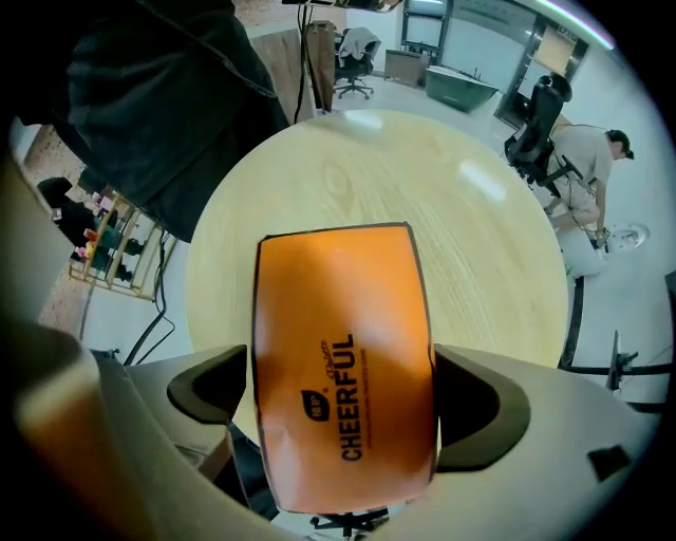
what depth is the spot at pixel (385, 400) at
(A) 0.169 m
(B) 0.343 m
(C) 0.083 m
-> C
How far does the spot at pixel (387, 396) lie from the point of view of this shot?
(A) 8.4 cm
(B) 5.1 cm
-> A
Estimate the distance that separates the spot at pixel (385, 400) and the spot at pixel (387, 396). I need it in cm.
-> 0.3 cm
